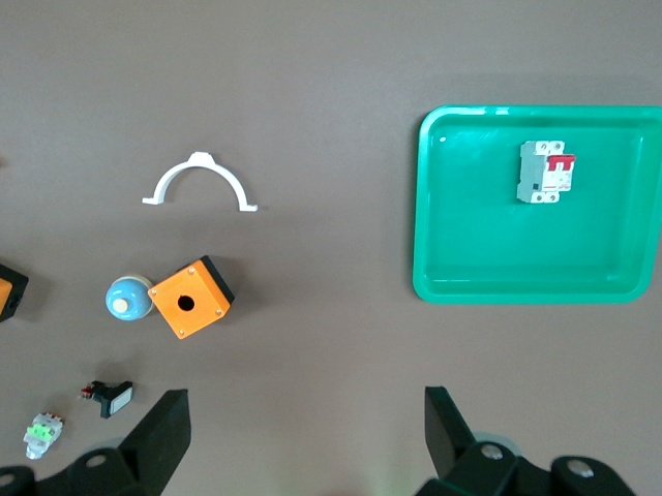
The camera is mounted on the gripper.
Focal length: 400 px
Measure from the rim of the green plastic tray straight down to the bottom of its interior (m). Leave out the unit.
0.03
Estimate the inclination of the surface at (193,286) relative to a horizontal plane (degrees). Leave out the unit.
2
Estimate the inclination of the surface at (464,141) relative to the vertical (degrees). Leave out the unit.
90
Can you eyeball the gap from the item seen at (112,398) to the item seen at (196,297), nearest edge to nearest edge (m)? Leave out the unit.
0.15
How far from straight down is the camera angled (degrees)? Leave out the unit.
13
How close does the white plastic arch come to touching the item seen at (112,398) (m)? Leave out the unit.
0.28
